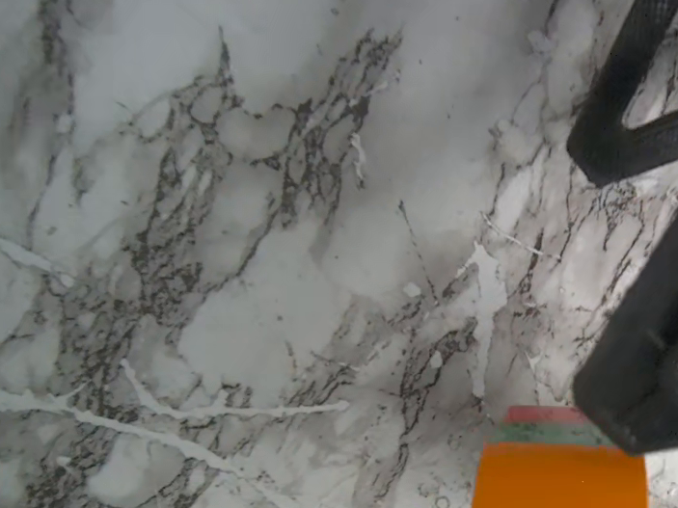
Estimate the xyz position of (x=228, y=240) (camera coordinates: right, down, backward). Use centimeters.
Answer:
(-3.2, -0.2, -23.5)

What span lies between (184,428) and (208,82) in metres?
0.105

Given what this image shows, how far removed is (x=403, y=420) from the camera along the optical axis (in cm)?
21.7

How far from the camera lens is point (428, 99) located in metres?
0.215

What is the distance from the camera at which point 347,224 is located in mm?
223

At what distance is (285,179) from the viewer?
0.229 m

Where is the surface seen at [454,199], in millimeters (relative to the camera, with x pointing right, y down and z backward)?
(37, -17, -212)

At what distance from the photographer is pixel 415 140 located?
21.6 centimetres

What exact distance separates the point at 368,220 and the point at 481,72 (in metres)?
0.056

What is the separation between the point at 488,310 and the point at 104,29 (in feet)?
0.464

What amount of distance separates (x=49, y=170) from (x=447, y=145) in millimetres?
126

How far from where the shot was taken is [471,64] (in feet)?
0.690

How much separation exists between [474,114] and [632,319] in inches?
5.19

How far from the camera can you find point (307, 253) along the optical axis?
227mm

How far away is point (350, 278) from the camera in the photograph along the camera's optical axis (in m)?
0.223

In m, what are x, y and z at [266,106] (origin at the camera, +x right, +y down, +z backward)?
(-0.018, -0.041, -0.231)

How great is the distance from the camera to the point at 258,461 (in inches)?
9.17

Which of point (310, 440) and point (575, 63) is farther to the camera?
point (310, 440)

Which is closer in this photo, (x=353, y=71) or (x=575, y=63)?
(x=575, y=63)

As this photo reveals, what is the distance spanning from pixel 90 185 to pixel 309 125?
0.073 m
